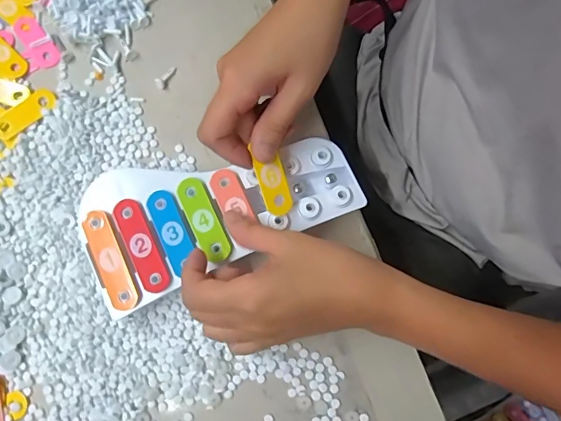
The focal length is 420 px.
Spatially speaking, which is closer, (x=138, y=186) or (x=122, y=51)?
(x=138, y=186)

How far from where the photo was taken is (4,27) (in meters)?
0.405

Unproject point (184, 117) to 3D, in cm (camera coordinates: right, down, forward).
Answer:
(-9.1, -8.8, 39.4)

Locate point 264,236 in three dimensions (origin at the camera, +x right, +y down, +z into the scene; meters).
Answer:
(-0.012, 0.019, 0.313)

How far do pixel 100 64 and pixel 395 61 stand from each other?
286 millimetres

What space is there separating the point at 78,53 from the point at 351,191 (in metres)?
0.297

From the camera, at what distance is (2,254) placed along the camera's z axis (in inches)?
14.27

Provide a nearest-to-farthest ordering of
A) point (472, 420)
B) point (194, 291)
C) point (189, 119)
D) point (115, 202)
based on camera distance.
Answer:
point (194, 291)
point (115, 202)
point (189, 119)
point (472, 420)

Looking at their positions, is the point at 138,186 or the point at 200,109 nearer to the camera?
the point at 138,186

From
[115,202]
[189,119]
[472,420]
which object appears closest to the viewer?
[115,202]

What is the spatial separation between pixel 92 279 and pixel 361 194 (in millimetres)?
246

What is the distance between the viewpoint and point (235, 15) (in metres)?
0.409

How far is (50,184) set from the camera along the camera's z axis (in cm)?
37.3

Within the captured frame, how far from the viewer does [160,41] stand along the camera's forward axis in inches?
15.88

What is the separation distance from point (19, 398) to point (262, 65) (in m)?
0.343

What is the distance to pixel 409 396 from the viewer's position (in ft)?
1.166

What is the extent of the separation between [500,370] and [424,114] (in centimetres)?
21.3

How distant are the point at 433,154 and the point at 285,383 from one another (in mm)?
238

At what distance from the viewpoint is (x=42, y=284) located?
365mm

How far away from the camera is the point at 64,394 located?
1.152 ft

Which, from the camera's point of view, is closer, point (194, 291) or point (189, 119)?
point (194, 291)

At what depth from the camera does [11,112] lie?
381 millimetres

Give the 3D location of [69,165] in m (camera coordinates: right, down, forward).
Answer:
(-0.196, -0.042, 0.376)
